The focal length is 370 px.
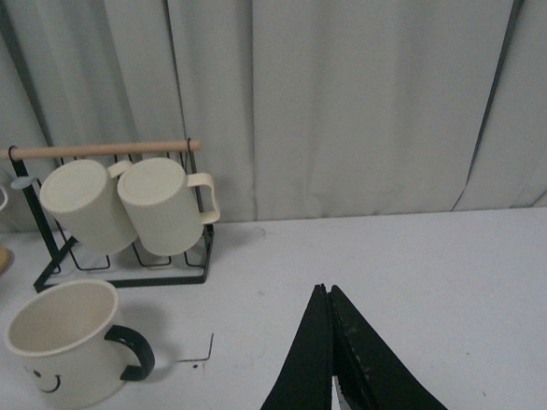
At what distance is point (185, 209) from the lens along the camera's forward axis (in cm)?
42.7

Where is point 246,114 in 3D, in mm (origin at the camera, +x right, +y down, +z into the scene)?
(-36, -123, 508)

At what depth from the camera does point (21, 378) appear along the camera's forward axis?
0.380 meters

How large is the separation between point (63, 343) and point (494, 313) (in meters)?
0.476

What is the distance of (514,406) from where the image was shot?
332 millimetres

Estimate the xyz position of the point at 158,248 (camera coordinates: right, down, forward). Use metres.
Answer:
(-0.139, 0.053, 0.452)

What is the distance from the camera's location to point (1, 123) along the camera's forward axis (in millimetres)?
496

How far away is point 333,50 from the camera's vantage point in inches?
18.19

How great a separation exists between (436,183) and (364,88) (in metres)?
0.204

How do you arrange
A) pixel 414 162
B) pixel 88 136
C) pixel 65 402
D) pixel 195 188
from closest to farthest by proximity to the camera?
1. pixel 65 402
2. pixel 195 188
3. pixel 88 136
4. pixel 414 162

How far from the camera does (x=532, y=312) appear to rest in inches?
16.85

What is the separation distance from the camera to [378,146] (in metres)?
0.538

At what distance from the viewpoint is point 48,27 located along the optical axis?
0.432 m

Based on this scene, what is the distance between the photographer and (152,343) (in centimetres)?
41.2

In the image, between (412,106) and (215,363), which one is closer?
(215,363)

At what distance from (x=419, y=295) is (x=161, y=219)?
32.6 cm

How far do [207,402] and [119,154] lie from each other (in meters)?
0.314

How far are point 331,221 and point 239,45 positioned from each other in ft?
0.997

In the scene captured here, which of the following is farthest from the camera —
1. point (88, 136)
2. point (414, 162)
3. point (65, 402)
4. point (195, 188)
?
point (414, 162)

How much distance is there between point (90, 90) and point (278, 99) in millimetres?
244

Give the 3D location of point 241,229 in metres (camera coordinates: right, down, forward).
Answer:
(-0.052, 0.039, 0.603)

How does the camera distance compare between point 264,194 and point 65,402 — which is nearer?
point 65,402

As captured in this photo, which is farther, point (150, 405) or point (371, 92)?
point (371, 92)
